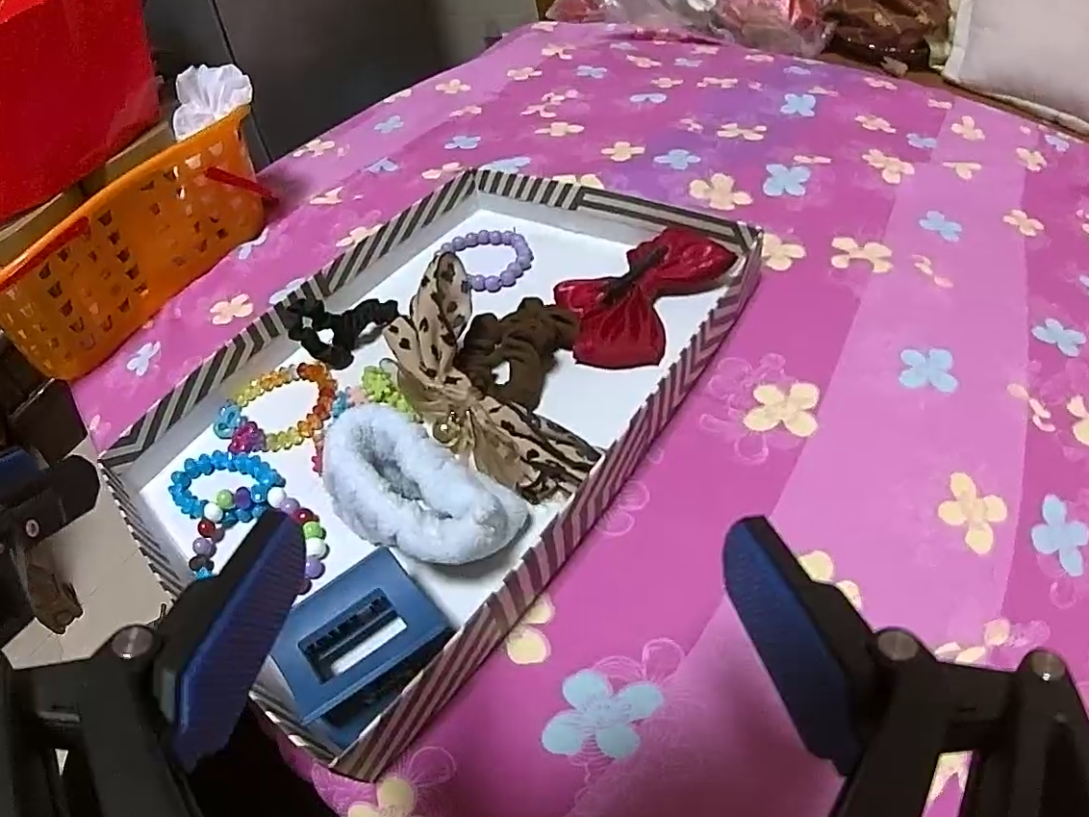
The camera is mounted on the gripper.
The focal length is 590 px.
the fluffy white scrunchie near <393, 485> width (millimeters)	45
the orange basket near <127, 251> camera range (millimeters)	404
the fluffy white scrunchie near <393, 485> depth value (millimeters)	232
